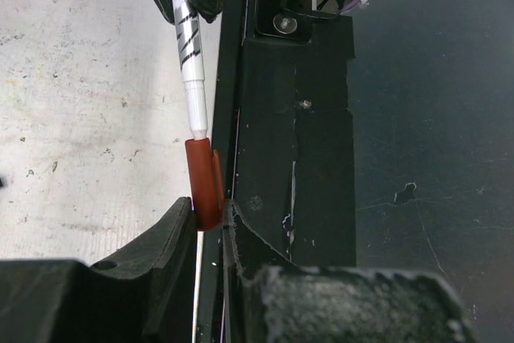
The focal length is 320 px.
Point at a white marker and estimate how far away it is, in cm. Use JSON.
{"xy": [185, 13], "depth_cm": 12.8}
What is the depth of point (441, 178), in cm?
36.7
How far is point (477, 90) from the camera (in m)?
0.403
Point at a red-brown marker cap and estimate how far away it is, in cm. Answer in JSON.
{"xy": [202, 158], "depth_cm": 13.7}
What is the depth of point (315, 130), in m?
0.362
